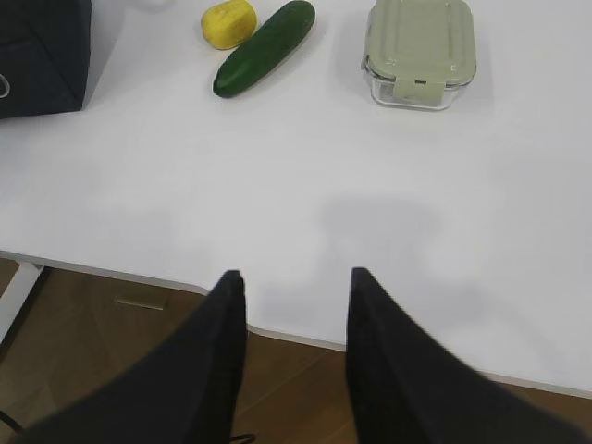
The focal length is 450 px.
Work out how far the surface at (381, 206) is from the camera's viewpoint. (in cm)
roughly 41.3 centimeters
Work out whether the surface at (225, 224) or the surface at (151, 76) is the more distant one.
the surface at (151, 76)
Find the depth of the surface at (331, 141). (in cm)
roughly 45.5 centimeters
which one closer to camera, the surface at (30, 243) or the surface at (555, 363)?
the surface at (555, 363)
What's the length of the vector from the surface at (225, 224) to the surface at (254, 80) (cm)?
roughly 17.3 centimeters
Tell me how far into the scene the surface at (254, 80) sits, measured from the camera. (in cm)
roughly 48.8 centimeters
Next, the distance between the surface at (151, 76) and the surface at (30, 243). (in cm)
roughly 21.8 centimeters
